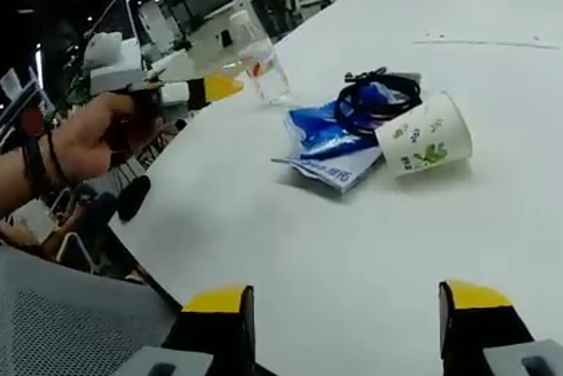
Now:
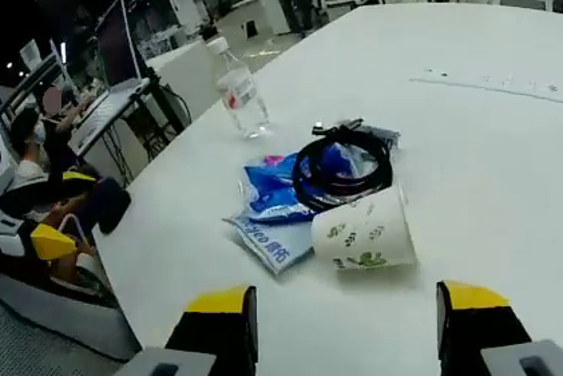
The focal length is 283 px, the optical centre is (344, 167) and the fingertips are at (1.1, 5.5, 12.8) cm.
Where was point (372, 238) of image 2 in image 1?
[434, 131]
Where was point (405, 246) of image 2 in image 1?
[462, 135]
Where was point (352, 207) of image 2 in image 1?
[408, 114]
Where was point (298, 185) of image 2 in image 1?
[343, 120]
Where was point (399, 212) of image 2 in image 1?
[451, 106]
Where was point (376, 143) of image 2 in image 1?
[404, 82]
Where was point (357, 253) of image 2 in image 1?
[422, 147]
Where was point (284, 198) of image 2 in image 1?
[331, 134]
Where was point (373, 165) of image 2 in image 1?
[405, 99]
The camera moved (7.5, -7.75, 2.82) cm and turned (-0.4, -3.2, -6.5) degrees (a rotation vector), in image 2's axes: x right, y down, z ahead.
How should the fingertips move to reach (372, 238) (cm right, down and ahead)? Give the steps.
In image 1: (434, 131)
Lens distortion: small
With the camera's turn undone = (434, 131) rotated by (0.4, 3.2, 6.5) degrees = (456, 140)
Parallax in y = 140 − 238 = -98 px
Pixels from centre = 140 − 167 = -27 px
Depth = (focal length × move down − pixels from centre × move ahead) / parallax = (283 × (-7.75) − (-27) × 2.82) / (-98) = (-2193.25 − (-76.14)) / (-98) = -2117.11 / (-98) = 21.6 cm
Right of the camera = (x − centre x) × depth / focal length = (372 − 344) × 21.6 / 283 = 2.1 cm
Down from the camera = (y − centre y) × depth / focal length = (238 − 167) × 21.6 / 283 = 5.4 cm
Offset = (right, down, depth) − fingertips = (2.1, 5.4, 21.6) − (1.1, 5.5, 12.8) = (1.0, -0.1, 8.8) cm
Between the fingers? no
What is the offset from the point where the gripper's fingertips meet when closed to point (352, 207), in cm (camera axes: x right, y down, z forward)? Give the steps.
In image 1: (408, 114)
Lens distortion: small
With the camera's turn undone = (408, 114) rotated by (0.4, 3.2, 6.5) degrees = (431, 120)
Parallax in y = 120 − 207 = -87 px
Pixels from centre = 120 − 167 = -47 px
Depth = (focal length × move down − pixels from centre × move ahead) / parallax = (283 × (-7.75) − (-47) × 2.82) / (-87) = (-2193.25 − (-132.54)) / (-87) = -2060.71 / (-87) = 23.7 cm
Right of the camera = (x − centre x) × depth / focal length = (352 − 344) × 23.7 / 283 = 0.7 cm
Down from the camera = (y − centre y) × depth / focal length = (207 − 167) × 23.7 / 283 = 3.3 cm
Offset = (right, down, depth) − fingertips = (0.7, 3.3, 23.7) − (1.1, 5.5, 12.8) = (-0.4, -2.2, 10.9) cm
Between the fingers? no
